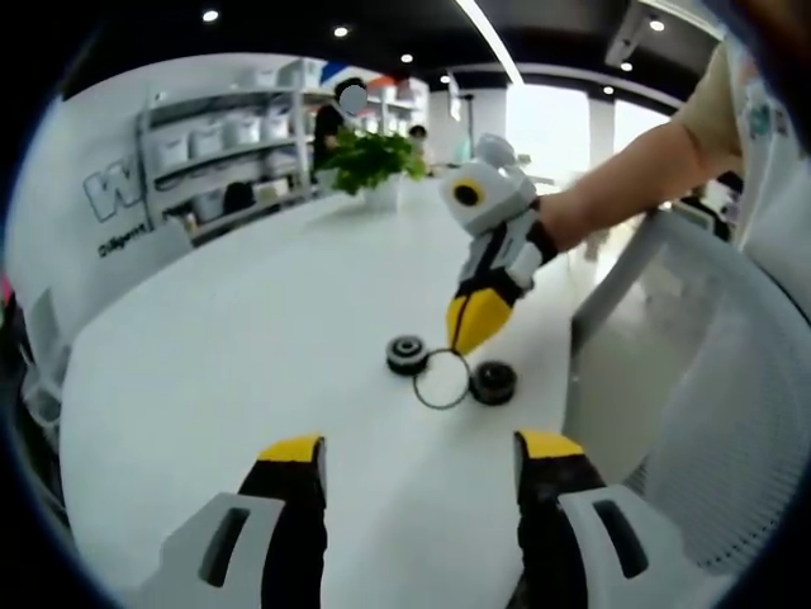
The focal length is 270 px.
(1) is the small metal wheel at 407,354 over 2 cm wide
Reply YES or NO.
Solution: YES
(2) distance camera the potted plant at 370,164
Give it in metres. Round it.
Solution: Its depth is about 0.75 m.
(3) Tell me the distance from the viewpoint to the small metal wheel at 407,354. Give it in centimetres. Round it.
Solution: Depth: 26 cm.
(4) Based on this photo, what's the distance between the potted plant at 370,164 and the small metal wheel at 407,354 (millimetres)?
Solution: Somewhere around 721 mm.
